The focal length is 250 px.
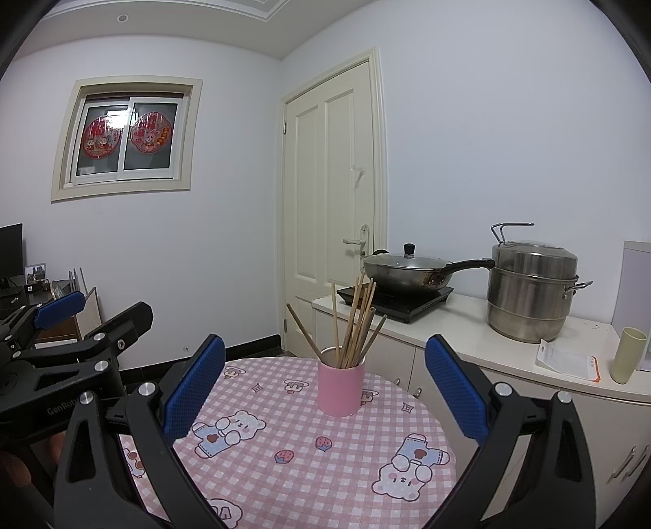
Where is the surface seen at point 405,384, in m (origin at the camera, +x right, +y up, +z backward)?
(0.212, -0.310, -0.579)

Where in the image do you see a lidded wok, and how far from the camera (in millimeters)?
[407,271], 690 millimeters

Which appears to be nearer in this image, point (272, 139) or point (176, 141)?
point (176, 141)

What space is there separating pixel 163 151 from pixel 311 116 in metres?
1.041

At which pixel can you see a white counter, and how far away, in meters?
(468, 338), 0.529 meters

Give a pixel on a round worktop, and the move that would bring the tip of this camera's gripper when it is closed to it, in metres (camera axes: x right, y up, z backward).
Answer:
[285, 460], offset (-0.057, -0.246, -0.152)

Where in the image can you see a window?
(128, 136)

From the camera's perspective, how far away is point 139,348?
1293mm

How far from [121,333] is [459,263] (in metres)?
0.661

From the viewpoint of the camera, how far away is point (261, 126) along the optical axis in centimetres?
167.4

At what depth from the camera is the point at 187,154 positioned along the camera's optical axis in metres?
1.374

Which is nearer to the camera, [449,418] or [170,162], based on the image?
[449,418]

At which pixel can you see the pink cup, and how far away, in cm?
(341, 387), 37.4 cm

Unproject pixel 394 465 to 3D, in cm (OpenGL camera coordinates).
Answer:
(10.0, -28.5, -26.4)

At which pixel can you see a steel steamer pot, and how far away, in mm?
(529, 293), 440 mm

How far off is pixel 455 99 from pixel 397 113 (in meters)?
0.307

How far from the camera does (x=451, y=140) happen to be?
851 mm

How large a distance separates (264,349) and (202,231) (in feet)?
3.451

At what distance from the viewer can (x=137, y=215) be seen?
1.234 m

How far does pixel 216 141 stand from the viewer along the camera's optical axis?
1.484m

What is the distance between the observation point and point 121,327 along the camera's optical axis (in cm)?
9.9

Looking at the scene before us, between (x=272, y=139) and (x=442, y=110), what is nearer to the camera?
(x=442, y=110)

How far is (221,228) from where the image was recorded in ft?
5.300
